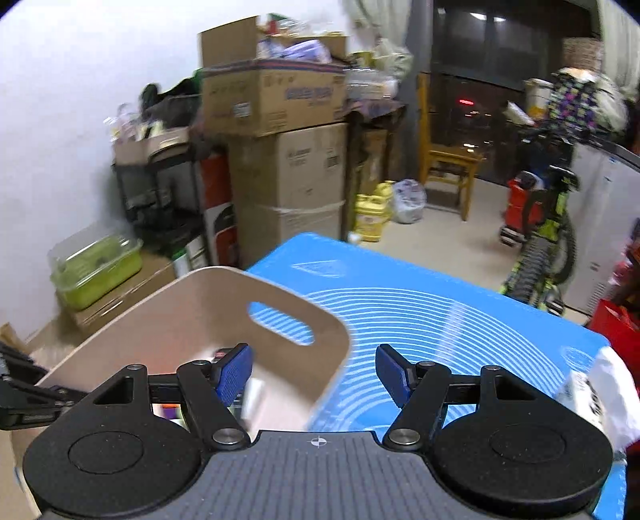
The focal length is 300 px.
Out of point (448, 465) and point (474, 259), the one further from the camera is point (474, 259).
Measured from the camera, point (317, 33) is 1.27m away.
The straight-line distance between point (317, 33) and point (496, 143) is 2.09m.
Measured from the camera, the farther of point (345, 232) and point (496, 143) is point (496, 143).
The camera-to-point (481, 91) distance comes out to 2.13m.
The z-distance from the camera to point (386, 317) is 0.43m.
